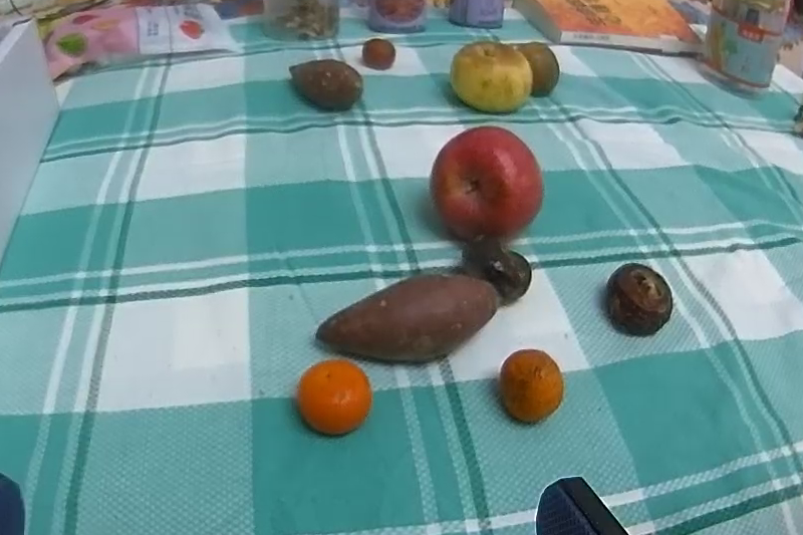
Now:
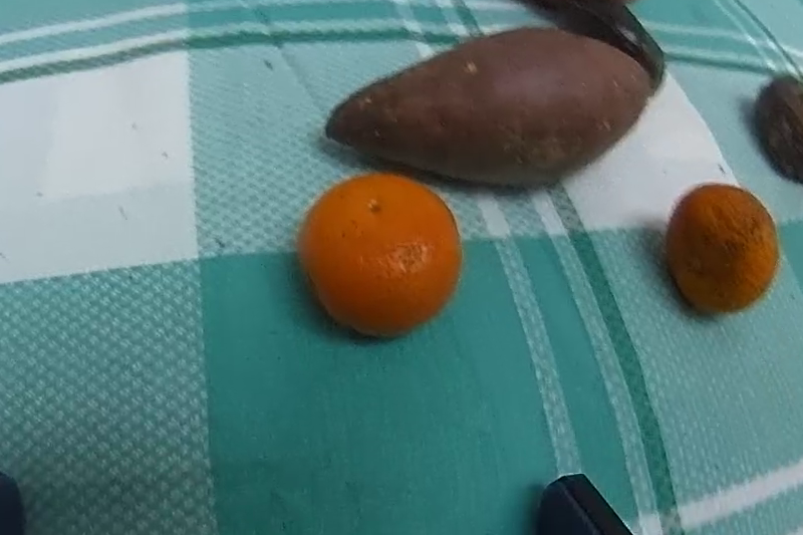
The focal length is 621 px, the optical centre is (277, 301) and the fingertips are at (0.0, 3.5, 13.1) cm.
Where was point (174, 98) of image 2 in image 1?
[240, 317]
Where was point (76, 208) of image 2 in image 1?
[189, 374]
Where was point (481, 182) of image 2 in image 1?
[397, 360]
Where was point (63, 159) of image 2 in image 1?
[181, 348]
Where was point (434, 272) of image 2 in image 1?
[353, 404]
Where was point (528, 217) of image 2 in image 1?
[422, 376]
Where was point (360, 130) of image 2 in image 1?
[331, 337]
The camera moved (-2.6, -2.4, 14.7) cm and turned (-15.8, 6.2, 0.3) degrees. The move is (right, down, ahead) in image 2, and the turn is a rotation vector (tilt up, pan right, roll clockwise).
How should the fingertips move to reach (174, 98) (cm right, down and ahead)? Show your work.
Same point in image 1: (240, 317)
Lens distortion: too large to triangulate
Depth by eye ~ 16.6 cm
Right of the camera ~ -2.9 cm
Down from the camera ~ -5.7 cm
Offset = (right, down, depth) - fingertips = (-2.9, -5.7, 16.6) - (0.0, 3.5, 13.1) = (-2.9, -9.2, 3.5) cm
Would closing now pinch that exact spot? no
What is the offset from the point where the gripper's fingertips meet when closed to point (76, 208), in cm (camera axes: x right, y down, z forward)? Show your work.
Same point in image 1: (189, 374)
Lens distortion: too large to triangulate
Depth by eye ~ 14.6 cm
Right of the camera ~ -4.9 cm
Down from the camera ~ -2.3 cm
Offset = (right, down, depth) - fingertips = (-4.9, -2.3, 14.6) - (0.0, 3.5, 13.1) = (-4.9, -5.8, 1.5) cm
Would closing now pinch that exact spot? no
